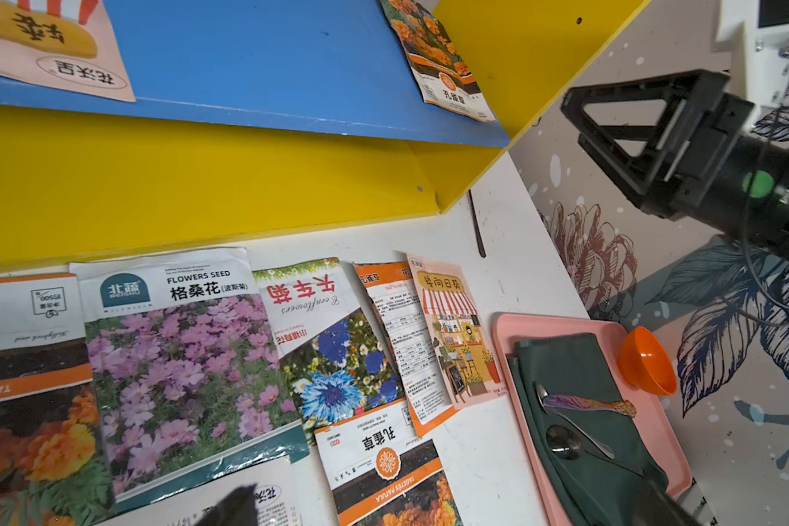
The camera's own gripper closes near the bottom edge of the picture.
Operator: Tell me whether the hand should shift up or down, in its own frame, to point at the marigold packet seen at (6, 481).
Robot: down
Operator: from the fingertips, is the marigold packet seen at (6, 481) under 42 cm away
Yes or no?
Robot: yes
